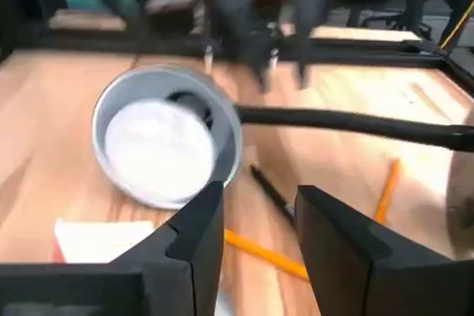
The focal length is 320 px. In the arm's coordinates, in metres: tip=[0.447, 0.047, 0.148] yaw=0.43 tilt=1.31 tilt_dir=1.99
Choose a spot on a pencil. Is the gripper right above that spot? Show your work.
Pencil: at (293, 267)
Going straight down, the gripper lands: below the picture
Offset right in the picture ≈ 0.044 m
Offset up in the picture ≈ 0.067 m
Picture right, in the arm's axes = (cos(yaw), sin(yaw)) = (cos(0.43), sin(0.43)) = (0.909, 0.417)
Picture up, in the arm's axes = (-sin(yaw), cos(yaw)) = (-0.417, 0.909)
Move = offset right · picture right + offset up · picture up = 0.044 · (0.909, 0.417) + 0.067 · (-0.417, 0.909) = (0.012, 0.079) m
New position = tip + move = (0.447, 0.047) + (0.012, 0.079) = (0.459, 0.126) m
Length of the move = √(0.012² + 0.079²) = 0.080 m
Lined up (within 0.02 m)? 0.080 ≥ 0.02, so no
